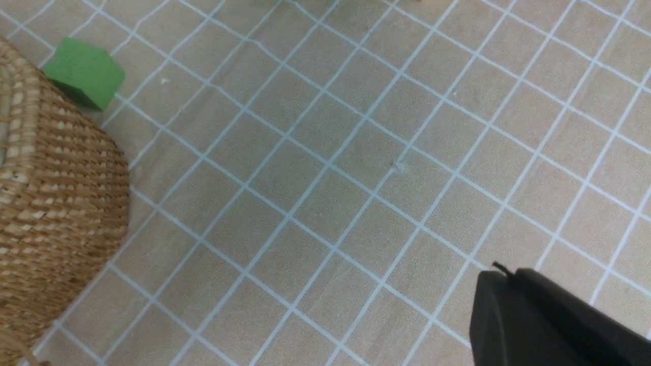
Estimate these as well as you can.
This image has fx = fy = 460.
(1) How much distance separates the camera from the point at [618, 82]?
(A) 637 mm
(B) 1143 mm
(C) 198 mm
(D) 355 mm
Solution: D
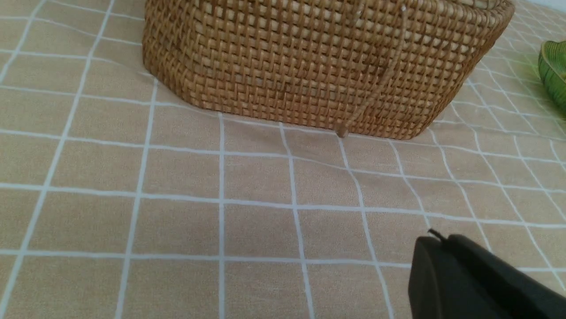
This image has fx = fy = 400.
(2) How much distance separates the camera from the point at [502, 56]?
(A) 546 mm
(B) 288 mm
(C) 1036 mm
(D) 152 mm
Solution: A
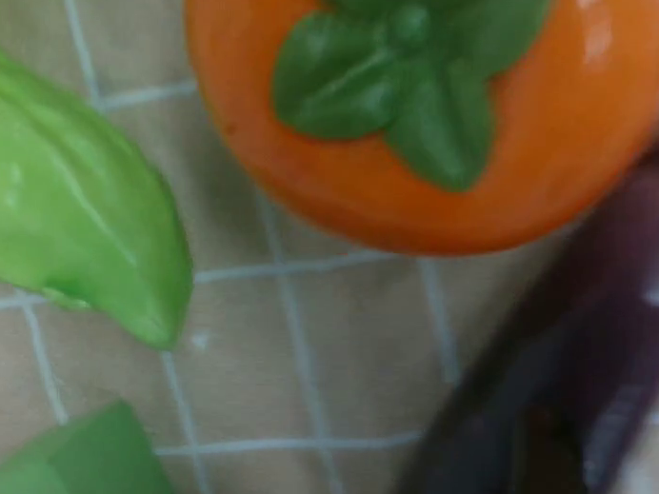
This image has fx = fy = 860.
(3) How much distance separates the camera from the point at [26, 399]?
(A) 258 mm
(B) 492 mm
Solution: A
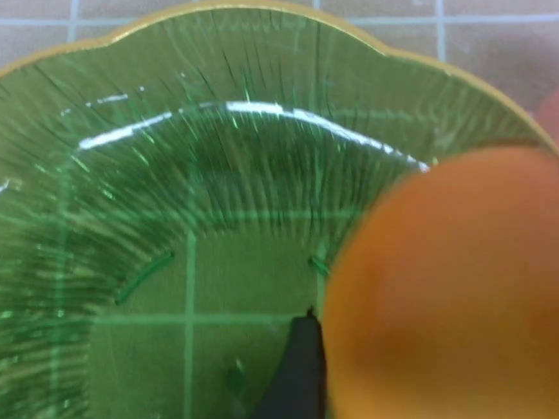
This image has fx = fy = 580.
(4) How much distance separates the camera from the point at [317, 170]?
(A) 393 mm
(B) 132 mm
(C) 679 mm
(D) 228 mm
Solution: D
